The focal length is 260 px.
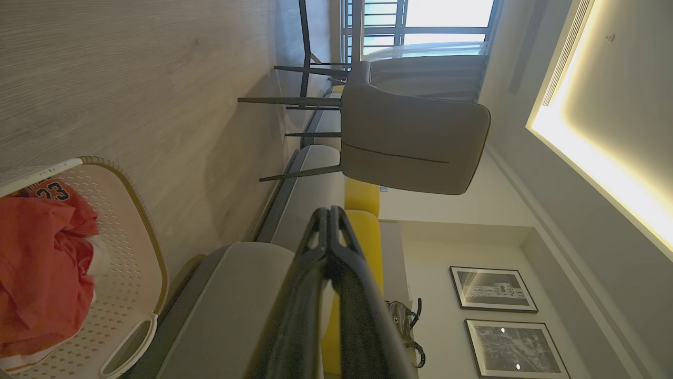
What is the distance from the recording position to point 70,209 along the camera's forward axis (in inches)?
13.67

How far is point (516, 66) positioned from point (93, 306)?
4.09 metres

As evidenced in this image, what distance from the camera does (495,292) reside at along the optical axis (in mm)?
2280

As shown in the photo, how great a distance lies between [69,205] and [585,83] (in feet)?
10.11

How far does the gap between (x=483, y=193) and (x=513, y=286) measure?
0.99 meters

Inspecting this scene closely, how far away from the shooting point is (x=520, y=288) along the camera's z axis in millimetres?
2300

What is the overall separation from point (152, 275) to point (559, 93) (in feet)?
10.51

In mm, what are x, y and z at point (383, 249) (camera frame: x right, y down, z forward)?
(445, 646, 2361)

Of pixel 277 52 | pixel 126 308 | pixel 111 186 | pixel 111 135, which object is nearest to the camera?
pixel 111 186

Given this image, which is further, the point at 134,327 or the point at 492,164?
the point at 492,164

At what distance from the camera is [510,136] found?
10.259 feet

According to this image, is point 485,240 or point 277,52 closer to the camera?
point 277,52

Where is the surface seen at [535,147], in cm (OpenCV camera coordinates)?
(216.9, -34.9, 271.4)

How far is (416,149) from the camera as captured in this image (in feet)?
3.15

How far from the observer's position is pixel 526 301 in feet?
7.24

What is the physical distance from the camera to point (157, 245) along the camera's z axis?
43.6 cm

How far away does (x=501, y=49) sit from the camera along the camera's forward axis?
10.043 feet

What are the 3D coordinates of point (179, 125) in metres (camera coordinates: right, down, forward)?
(-0.416, -0.145, 0.683)

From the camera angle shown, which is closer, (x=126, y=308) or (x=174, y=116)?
(x=126, y=308)

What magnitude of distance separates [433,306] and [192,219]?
2205mm

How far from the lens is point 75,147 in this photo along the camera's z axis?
429mm

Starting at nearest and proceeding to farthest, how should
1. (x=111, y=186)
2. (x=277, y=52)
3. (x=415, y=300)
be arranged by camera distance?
(x=111, y=186)
(x=277, y=52)
(x=415, y=300)

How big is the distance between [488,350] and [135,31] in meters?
2.71
